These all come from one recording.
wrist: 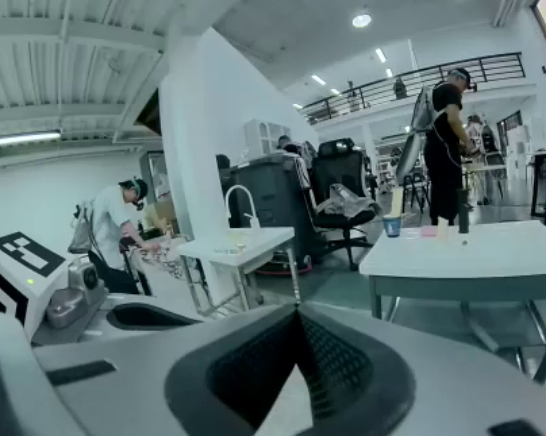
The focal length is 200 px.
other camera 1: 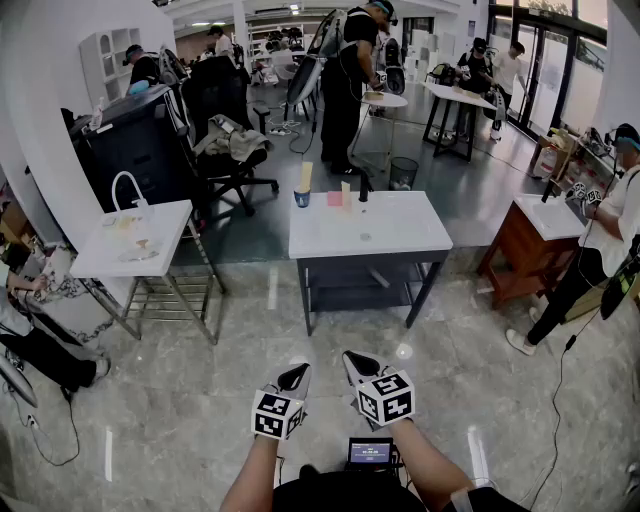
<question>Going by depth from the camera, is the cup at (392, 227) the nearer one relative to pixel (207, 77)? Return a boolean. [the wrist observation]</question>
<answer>true</answer>
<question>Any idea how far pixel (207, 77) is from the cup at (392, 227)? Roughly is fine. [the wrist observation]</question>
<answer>roughly 3.2 m</answer>
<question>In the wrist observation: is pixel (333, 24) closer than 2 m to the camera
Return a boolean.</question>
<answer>false</answer>
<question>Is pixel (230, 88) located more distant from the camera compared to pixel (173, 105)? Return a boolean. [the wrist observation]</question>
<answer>true</answer>
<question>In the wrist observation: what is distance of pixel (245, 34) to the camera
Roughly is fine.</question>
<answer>roughly 4.6 m</answer>
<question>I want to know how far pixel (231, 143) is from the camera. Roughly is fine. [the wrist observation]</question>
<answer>roughly 2.9 m</answer>
